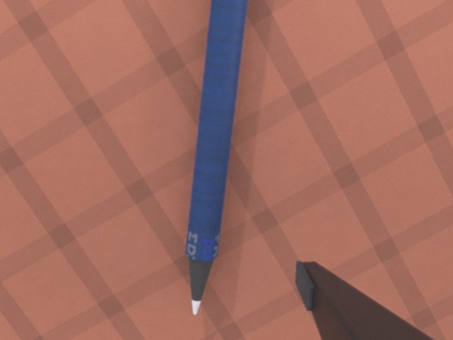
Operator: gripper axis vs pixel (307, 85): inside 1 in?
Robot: nope
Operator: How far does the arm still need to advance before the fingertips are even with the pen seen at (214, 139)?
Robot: 7 mm
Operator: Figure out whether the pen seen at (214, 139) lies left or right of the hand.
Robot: right
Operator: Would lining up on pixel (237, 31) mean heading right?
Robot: yep
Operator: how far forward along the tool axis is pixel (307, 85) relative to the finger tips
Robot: 17 mm
